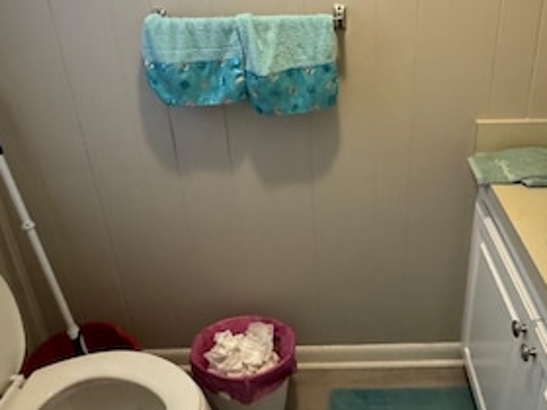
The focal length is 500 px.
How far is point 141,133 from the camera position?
4.90 ft

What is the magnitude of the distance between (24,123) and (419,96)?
111 centimetres

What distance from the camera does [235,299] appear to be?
1755mm

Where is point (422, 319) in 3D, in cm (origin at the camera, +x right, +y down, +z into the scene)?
(53, 39, 173)

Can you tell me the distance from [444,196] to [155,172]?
87 cm

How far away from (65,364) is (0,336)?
17 cm

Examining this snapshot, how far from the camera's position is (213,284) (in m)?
1.73

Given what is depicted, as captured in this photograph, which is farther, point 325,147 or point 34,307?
point 34,307

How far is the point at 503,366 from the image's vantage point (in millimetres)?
1225

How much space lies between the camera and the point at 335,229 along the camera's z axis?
159 centimetres

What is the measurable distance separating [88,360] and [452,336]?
115 centimetres

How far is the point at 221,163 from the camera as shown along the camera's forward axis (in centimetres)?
151

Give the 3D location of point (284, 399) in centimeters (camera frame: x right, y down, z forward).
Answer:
(5, 60, 166)

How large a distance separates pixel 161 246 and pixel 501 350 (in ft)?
3.43

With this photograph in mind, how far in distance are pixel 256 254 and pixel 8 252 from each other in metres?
0.76

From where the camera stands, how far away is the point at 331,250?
1627 mm

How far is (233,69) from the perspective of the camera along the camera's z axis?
129 centimetres

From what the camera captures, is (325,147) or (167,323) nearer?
(325,147)

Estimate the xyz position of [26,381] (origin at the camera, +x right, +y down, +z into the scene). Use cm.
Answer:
(-59, 42, 138)

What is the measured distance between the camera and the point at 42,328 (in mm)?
1858

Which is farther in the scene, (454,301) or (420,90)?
(454,301)
